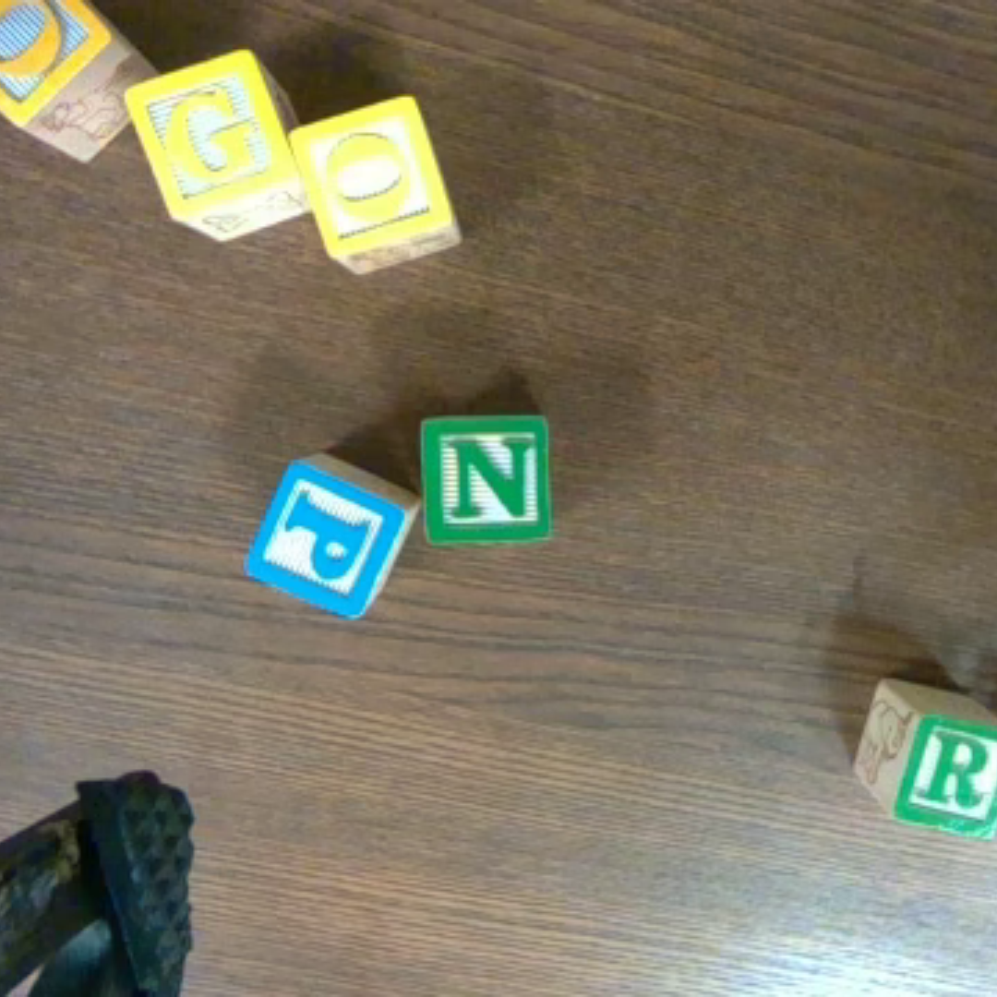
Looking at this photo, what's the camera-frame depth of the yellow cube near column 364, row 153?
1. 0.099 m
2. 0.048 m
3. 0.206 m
3
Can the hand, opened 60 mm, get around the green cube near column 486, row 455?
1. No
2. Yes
2
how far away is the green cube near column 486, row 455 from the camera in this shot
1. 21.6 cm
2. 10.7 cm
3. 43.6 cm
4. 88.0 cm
1
